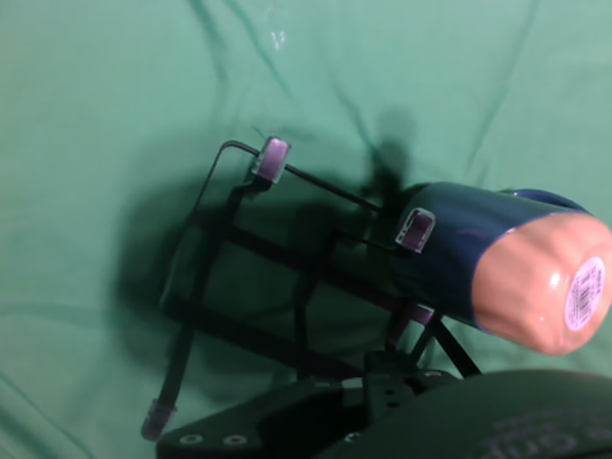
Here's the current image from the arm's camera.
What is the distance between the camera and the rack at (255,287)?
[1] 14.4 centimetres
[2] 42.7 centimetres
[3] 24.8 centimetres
2
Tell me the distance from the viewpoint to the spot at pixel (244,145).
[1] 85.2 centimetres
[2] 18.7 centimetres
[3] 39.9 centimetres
3
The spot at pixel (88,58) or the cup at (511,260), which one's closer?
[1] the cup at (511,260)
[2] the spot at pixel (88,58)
1
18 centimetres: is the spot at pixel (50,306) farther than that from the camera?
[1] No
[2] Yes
2
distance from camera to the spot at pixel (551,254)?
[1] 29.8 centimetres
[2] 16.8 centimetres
1
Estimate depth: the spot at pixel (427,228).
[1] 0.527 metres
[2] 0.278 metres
2
